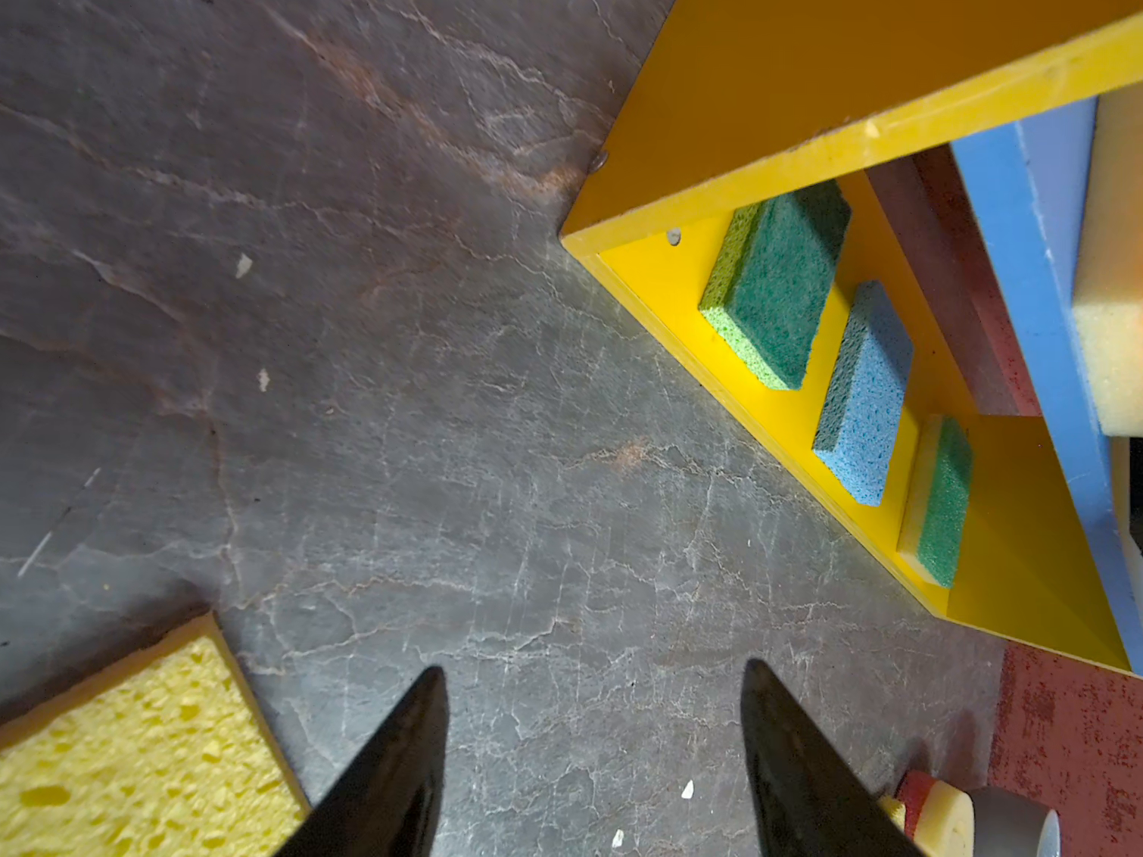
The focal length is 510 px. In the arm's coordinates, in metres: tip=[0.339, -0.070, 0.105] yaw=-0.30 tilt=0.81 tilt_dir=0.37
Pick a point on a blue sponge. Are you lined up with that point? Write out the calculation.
Blue sponge: at (854, 442)
Going straight down, the gripper lands at: (401, 566)
Gap right in the picture ≈ 0.268 m
Gap up in the picture ≈ 0.026 m
Picture right, in the arm's axes = (cos(yaw), sin(yaw)) = (cos(-0.30), sin(-0.30)) = (0.955, -0.296)
Picture up, in the arm's axes = (-sin(yaw), cos(yaw)) = (0.296, 0.955)
Move = gap right × picture right + gap up × picture up = 0.268 × (0.955, -0.296) + 0.026 × (0.296, 0.955) = (0.264, -0.054) m
New position = tip + move = (0.339, -0.070) + (0.264, -0.054) = (0.603, -0.124) m
Length of the move = √(0.264² + (-0.054)²) = 0.269 m
Lined up (within 0.02 m)? 0.269 ≥ 0.02, so no
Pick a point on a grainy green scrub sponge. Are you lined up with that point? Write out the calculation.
Grainy green scrub sponge: at (769, 284)
Going straight down, the gripper lands at: (401, 566)
Gap right in the picture ≈ 0.161 m
Gap up in the picture ≈ 0.103 m
Picture right, in the arm's axes = (cos(yaw), sin(yaw)) = (cos(-0.30), sin(-0.30)) = (0.955, -0.296)
Picture up, in the arm's axes = (-sin(yaw), cos(yaw)) = (0.296, 0.955)
Move = gap right × picture right + gap up × picture up = 0.161 × (0.955, -0.296) + 0.103 × (0.296, 0.955) = (0.184, 0.051) m
New position = tip + move = (0.339, -0.070) + (0.184, 0.051) = (0.523, -0.019) m
Length of the move = √(0.184² + 0.051²) = 0.191 m
Lined up (within 0.02 m)? 0.191 ≥ 0.02, so no
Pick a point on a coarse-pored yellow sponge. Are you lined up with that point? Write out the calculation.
Coarse-pored yellow sponge: at (143, 767)
Going straight down, the gripper lands at: (401, 566)
Gap right in the picture ≈ -0.064 m
Gap up in the picture ≈ -0.027 m
Picture right, in the arm's axes = (cos(yaw), sin(yaw)) = (cos(-0.30), sin(-0.30)) = (0.955, -0.296)
Picture up, in the arm's axes = (-sin(yaw), cos(yaw)) = (0.296, 0.955)
Move = gap right × picture right + gap up × picture up = -0.064 × (0.955, -0.296) + (-0.027) × (0.296, 0.955) = (-0.069, -0.007) m
New position = tip + move = (0.339, -0.070) + (-0.069, -0.007) = (0.270, -0.077) m
Length of the move = √((-0.069)² + (-0.007)²) = 0.069 m
Lined up (within 0.02 m)? 0.069 ≥ 0.02, so no
